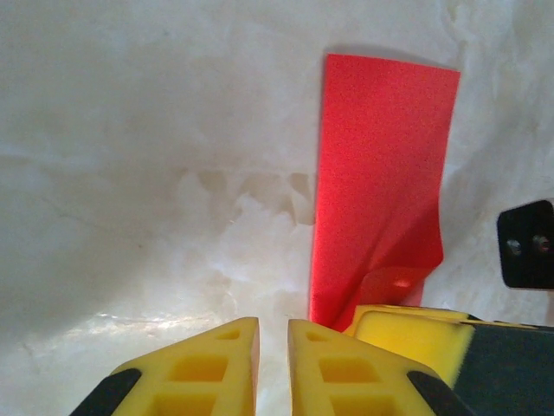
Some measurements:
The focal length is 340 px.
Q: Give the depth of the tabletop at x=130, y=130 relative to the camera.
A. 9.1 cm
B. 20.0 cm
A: A
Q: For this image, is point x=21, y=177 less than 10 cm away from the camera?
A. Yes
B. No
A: A
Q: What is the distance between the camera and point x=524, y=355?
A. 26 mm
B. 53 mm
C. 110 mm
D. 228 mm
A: C
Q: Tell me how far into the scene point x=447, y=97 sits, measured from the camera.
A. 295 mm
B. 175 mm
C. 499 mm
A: B
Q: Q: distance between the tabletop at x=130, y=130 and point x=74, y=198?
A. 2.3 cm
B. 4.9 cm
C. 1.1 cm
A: A
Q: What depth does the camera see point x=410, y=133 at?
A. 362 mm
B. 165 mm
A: B
